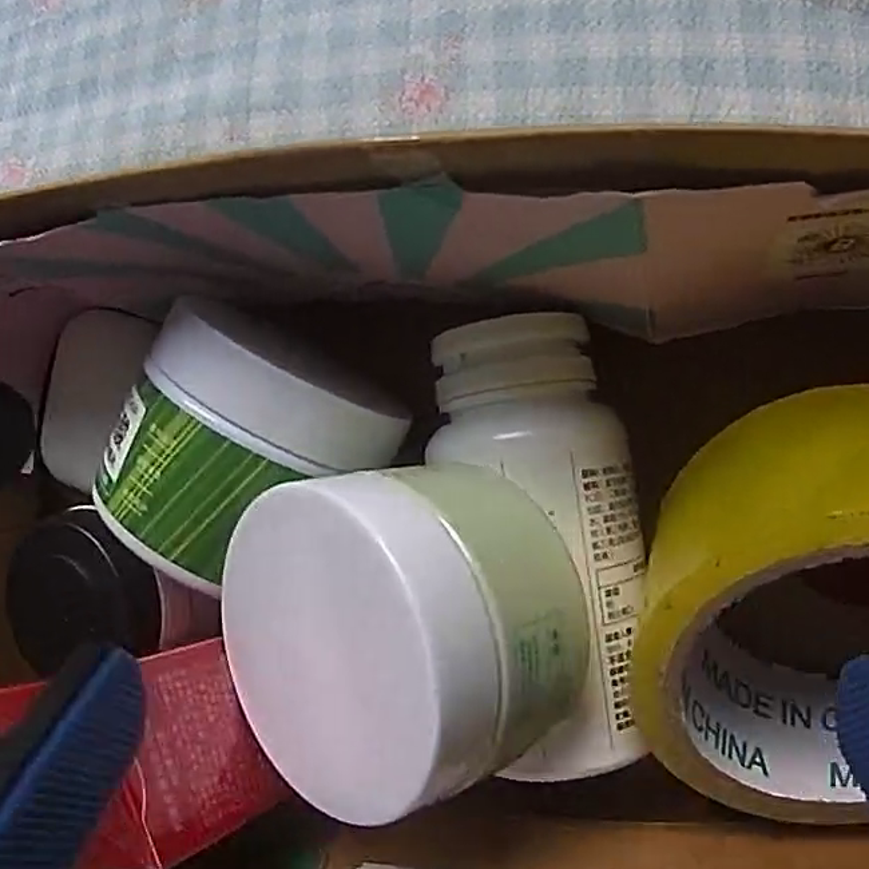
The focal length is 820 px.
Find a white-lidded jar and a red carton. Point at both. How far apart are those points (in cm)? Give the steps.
White-lidded jar: at (392, 643), depth ≈ 13.3 cm
Red carton: at (178, 764), depth ≈ 15.1 cm
Offset in the image plane ≈ 5.8 cm
Depth offset = 15.1 - 13.3 = 1.8 cm
Straight-line distance = √(offset in the image plane² + depth offset²) = √(5.8² + 1.8²) = 6.1 cm
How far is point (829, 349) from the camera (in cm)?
19.3
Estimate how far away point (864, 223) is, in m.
0.132
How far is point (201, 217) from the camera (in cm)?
15.3
